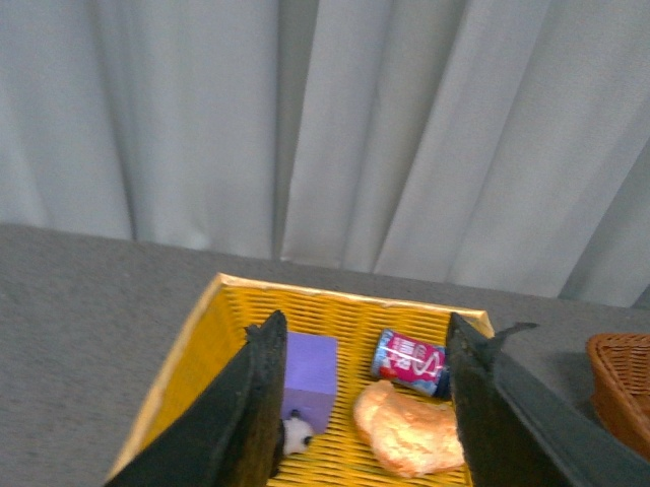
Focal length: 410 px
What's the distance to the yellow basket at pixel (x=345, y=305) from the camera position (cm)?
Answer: Close to 41.1 cm.
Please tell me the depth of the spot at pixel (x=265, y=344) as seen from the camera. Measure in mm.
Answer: Looks like 83 mm.
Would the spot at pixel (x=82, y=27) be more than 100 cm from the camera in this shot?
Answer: No
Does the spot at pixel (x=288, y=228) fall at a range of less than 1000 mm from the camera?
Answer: Yes
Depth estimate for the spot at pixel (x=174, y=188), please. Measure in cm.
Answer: 49.6 cm, roughly.
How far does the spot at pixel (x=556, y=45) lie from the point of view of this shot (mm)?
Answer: The camera is 378 mm from the spot at pixel (x=556, y=45).
